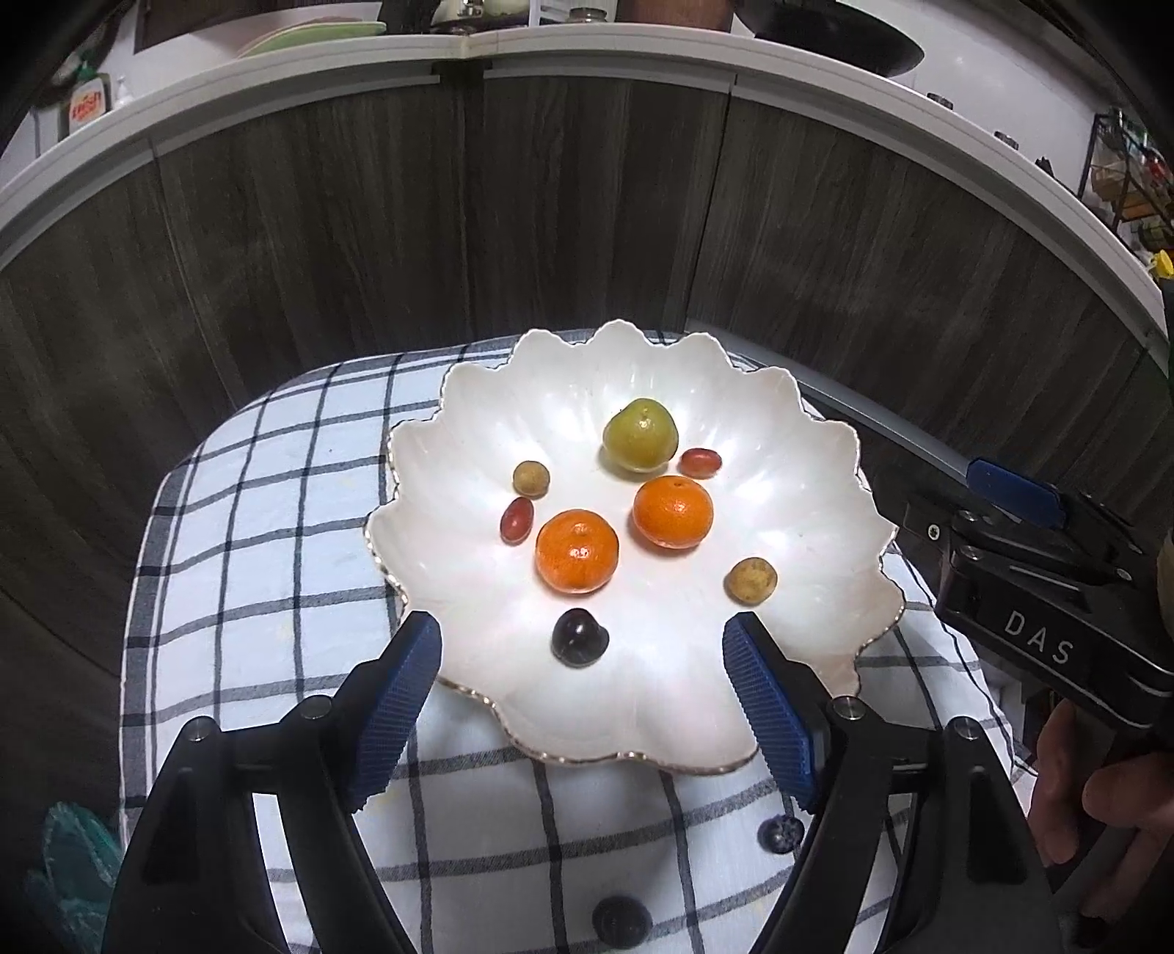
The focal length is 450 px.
- Tell me how far into the scene the green fruit sits, measured from the camera. In meters, please. Digits only.
= 0.270
- camera to the blue-checked cloth distance pls
In meters, please. Digits only.
= 0.249
- Range to the dark grape? In meters, please. Digits only.
= 0.205
- Find the true width of the green fruit. In meters, please. Digits only.
= 0.048
- How far is the white scalloped plate from where the picture was taken? In meters, please. Digits only.
= 0.281
